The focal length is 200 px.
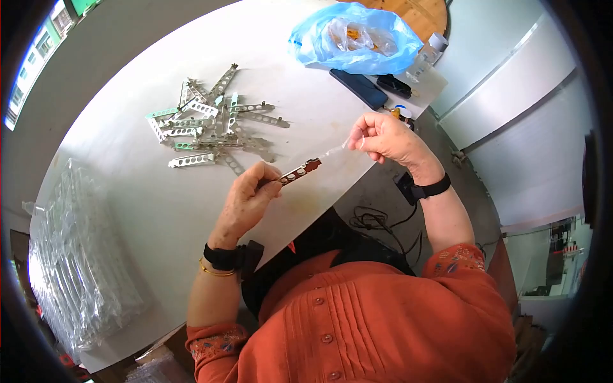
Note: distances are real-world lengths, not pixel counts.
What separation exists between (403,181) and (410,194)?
2.9 centimetres

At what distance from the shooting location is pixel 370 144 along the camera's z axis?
0.301 meters

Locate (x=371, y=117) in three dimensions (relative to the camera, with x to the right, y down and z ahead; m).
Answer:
(0.125, -0.108, 0.310)

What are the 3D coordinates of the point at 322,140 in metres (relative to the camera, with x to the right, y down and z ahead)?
(0.052, -0.084, 0.413)

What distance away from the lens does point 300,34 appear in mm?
429

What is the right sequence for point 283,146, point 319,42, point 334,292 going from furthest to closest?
1. point 319,42
2. point 283,146
3. point 334,292

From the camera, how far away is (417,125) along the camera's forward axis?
1413 mm

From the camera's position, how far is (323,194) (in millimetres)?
384

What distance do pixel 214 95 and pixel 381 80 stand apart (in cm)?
44.9

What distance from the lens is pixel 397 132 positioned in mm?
269

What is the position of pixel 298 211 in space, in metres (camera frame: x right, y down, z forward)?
(0.000, 0.061, 0.366)

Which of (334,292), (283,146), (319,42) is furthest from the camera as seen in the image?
(319,42)

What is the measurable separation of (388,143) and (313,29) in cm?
41.0

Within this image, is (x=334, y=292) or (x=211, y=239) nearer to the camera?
(x=334, y=292)

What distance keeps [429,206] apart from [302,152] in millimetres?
271

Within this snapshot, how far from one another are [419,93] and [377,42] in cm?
21.2

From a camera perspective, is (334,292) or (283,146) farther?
(283,146)

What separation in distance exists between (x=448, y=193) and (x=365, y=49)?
0.371 m

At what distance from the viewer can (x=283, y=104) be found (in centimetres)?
43.3

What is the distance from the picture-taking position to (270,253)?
1.132 feet

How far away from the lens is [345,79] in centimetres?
47.1

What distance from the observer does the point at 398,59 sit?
0.392 m

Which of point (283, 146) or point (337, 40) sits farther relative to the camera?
point (337, 40)
